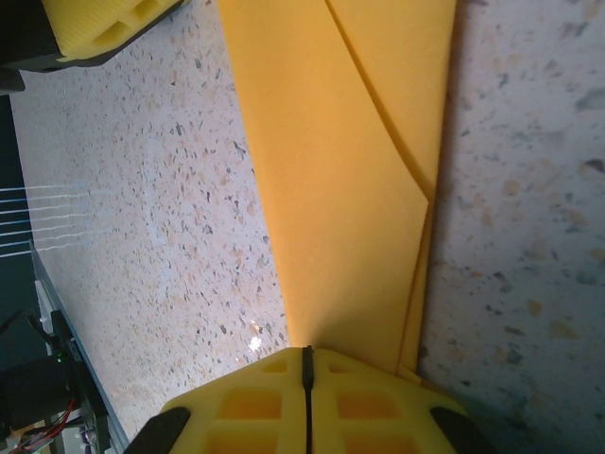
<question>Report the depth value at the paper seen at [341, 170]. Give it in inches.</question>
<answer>3.0 in.</answer>
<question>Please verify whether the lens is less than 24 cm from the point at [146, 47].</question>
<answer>Yes.</answer>
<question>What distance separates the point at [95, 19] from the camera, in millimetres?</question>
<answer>89 mm.</answer>
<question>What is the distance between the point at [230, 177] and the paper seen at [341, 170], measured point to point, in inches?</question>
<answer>1.9 in.</answer>
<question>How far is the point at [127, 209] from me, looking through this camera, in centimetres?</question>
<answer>19.6 cm.</answer>
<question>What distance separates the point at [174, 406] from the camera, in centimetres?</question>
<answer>6.3 cm.</answer>
